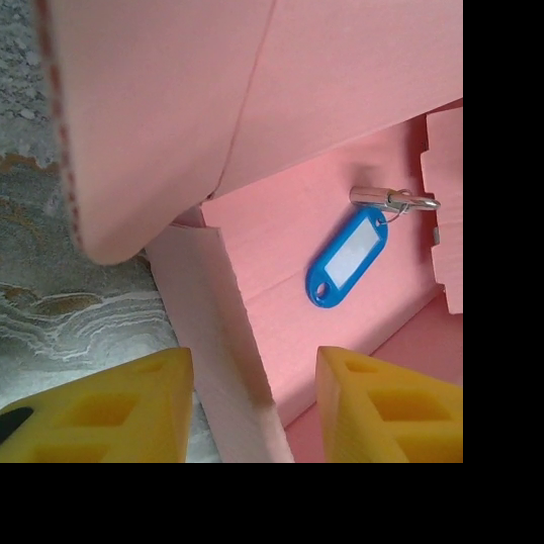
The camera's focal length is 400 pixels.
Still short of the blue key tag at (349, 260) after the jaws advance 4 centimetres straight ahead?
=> Yes.
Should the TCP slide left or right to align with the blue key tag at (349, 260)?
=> Right.
